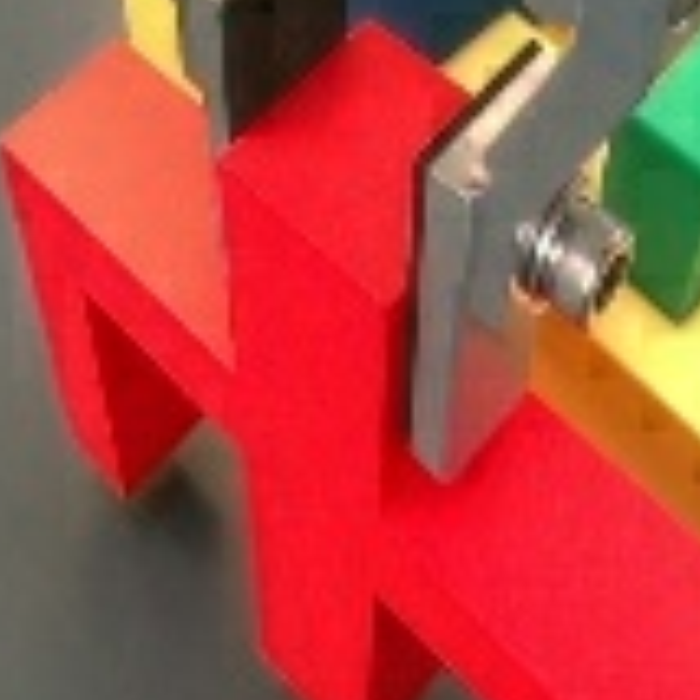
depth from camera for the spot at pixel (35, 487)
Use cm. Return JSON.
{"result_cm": 24.8}
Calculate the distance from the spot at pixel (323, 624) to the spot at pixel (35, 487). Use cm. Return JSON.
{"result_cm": 9.7}
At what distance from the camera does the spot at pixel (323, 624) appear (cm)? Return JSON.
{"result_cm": 18.4}
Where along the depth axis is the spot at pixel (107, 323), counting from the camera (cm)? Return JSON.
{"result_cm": 20.8}
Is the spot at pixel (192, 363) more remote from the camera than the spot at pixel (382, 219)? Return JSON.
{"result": true}
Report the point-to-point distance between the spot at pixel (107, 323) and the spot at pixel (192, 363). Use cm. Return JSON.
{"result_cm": 4.0}
